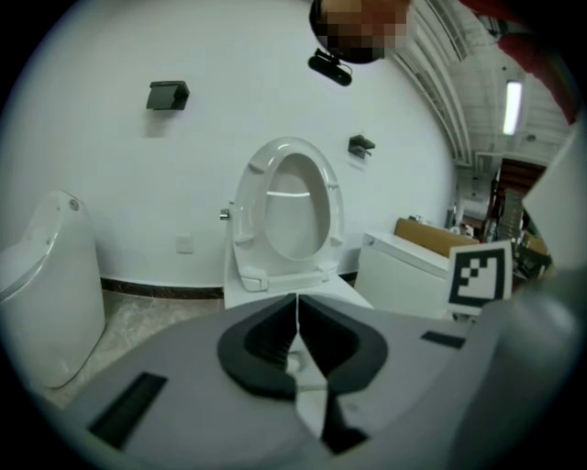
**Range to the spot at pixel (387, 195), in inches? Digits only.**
43.3

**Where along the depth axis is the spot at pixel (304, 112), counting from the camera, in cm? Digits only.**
65.1

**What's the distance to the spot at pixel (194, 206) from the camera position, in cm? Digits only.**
57.6

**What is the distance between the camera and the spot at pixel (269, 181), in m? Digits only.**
0.347

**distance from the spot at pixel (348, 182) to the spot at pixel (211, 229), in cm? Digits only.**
90.4

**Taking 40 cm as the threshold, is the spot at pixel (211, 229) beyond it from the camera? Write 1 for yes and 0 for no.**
1

